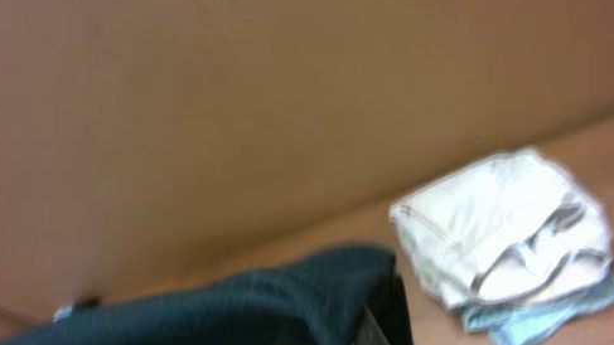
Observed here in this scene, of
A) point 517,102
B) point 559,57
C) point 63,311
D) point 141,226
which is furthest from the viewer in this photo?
point 63,311

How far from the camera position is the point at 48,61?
1.855 ft

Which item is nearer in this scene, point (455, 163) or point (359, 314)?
point (359, 314)

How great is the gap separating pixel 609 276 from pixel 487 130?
310mm

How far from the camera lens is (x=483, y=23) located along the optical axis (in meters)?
0.587

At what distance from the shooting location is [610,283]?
54.2cm

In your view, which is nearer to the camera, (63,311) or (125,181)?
(125,181)

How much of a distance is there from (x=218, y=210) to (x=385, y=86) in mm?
412

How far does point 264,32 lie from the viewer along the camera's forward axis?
0.563m

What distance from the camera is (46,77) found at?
58.3 cm

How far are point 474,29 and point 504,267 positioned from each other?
35.2 cm

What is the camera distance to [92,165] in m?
0.713

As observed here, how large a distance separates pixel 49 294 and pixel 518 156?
105.9cm

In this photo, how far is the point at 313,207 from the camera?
0.851m

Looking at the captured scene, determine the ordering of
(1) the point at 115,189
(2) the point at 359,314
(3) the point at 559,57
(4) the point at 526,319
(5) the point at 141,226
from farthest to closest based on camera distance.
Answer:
(5) the point at 141,226, (1) the point at 115,189, (3) the point at 559,57, (4) the point at 526,319, (2) the point at 359,314

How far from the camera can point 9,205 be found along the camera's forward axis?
0.768 metres

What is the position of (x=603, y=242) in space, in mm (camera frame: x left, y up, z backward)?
(-391, -92, -516)

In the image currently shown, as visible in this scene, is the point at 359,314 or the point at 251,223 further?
the point at 251,223

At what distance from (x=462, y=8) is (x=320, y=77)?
0.751 feet

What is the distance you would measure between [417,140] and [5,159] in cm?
69.5

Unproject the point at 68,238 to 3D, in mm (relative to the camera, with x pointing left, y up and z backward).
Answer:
(476, -132, -851)

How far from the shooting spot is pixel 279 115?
2.202 feet

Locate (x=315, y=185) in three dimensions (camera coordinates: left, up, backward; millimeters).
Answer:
(-19, -25, -803)
